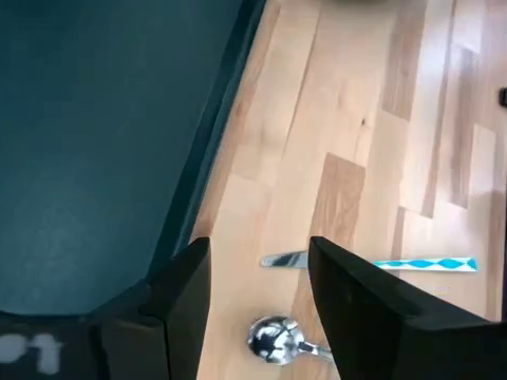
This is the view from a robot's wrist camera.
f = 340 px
(1) For alignment with the spoon at pixel x=276, y=339, how much vertical motion in the tool frame does the gripper need in cm?
Solution: Down 14.4 centimetres
(2) Does the spoon at pixel x=276, y=339 appear on the right-hand side relative to the gripper?
Solution: Yes
(3) What's the remaining forward stroke to the spoon at pixel x=276, y=339 in cm?
Solution: 11.6 centimetres
